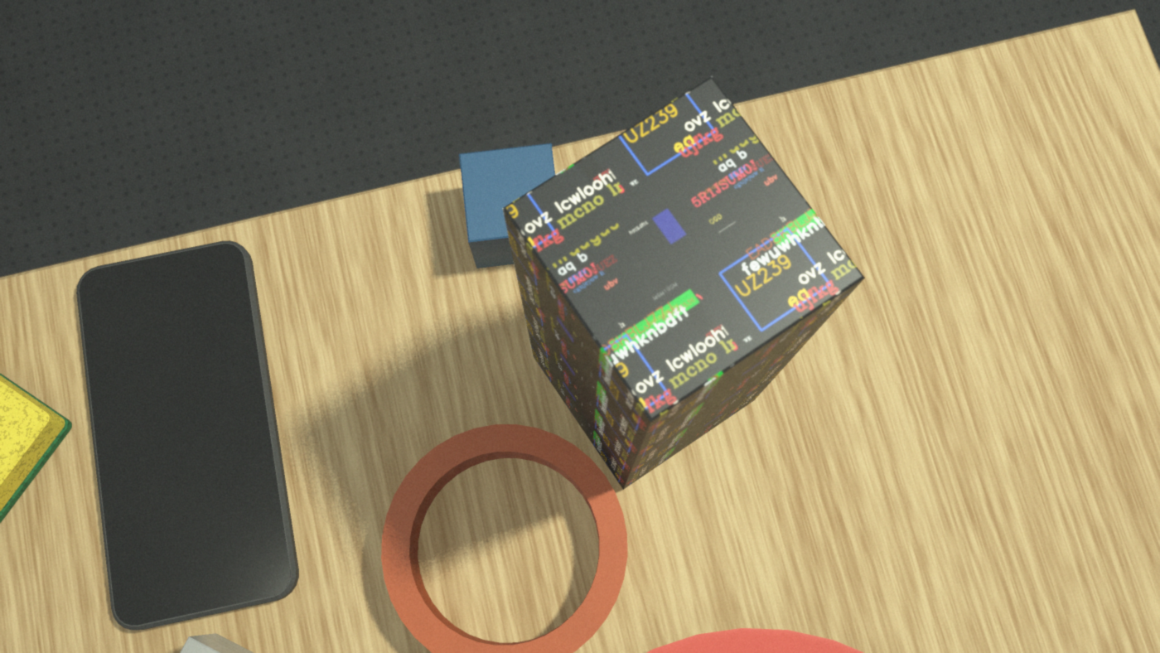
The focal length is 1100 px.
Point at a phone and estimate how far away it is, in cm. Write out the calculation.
Pixel: (185, 437)
Edges: (154, 254), (209, 615)
Size in the image = sqrt((209 - 154)^2 + (615 - 254)^2) = 365 px
Actual size ≈ 15.7 cm
Distance = focal length * actual size / size in the image = 1100 * 15.7 / 365 = 47.3 cm
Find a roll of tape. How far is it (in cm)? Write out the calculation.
Pixel: (444, 471)
Edges: (382, 538), (626, 538)
Size in the image = 626 - 382 = 244 px
Actual size ≈ 9.8 cm
Distance = focal length * actual size / size in the image = 1100 * 9.8 / 244 = 44.2 cm
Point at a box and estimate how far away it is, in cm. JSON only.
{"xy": [671, 278], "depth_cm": 28.9}
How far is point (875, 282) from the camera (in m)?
0.489
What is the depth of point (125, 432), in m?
0.466
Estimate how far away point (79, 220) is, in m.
1.234
